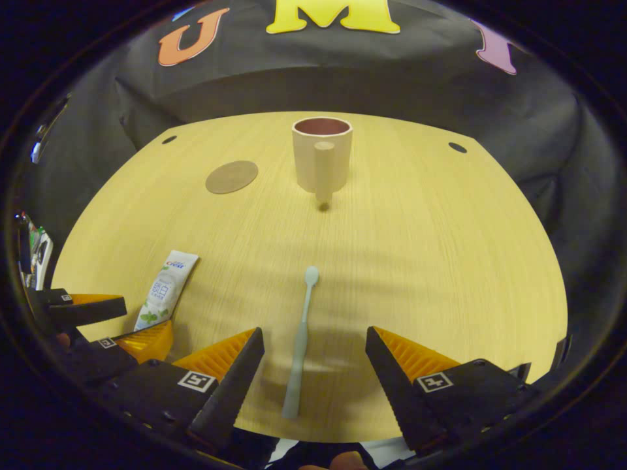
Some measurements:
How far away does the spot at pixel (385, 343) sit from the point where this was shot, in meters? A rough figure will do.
0.11
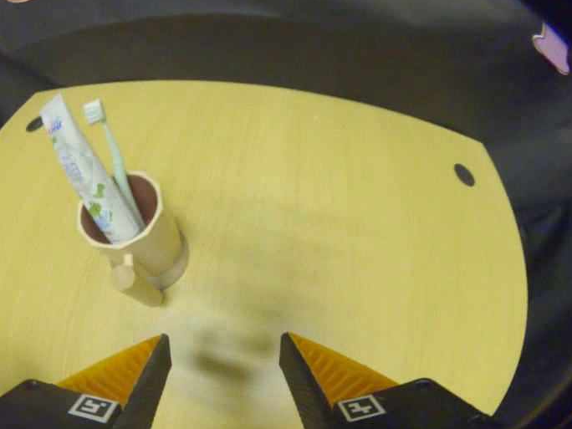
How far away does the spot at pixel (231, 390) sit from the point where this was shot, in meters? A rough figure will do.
0.22
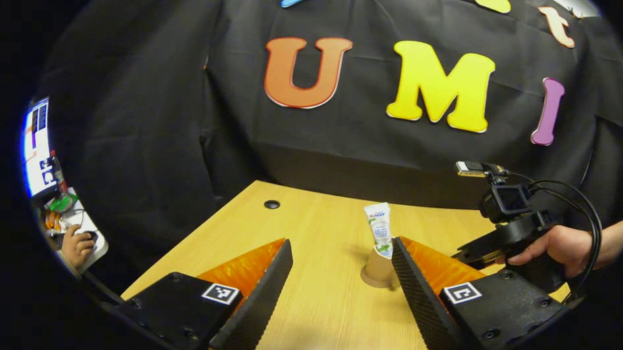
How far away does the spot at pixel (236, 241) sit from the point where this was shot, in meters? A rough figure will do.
0.50
